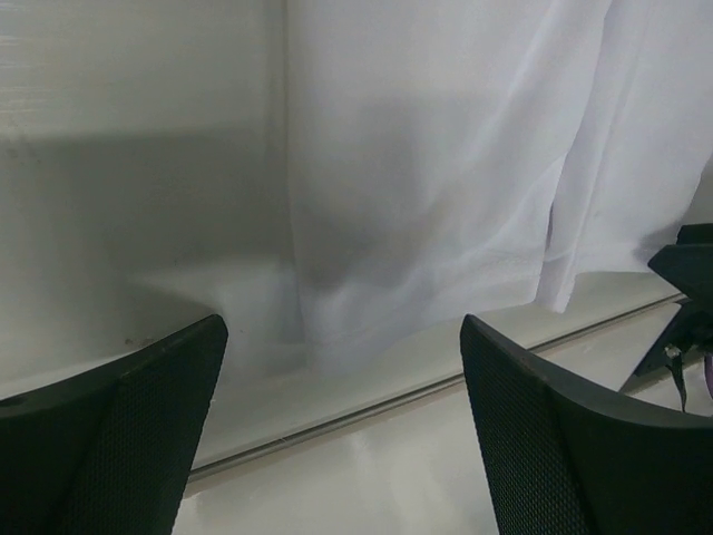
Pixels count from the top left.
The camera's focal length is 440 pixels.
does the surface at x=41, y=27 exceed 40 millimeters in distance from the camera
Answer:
yes
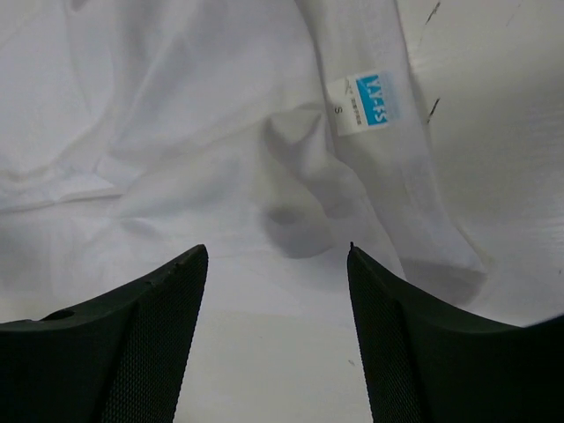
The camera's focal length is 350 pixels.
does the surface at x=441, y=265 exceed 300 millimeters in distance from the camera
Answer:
no
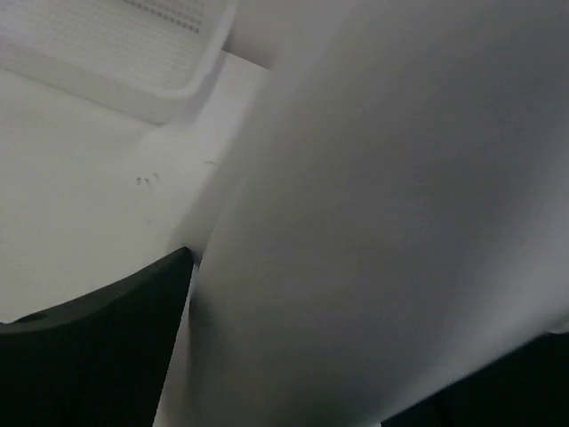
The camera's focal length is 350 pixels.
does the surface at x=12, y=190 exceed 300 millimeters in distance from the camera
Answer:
yes
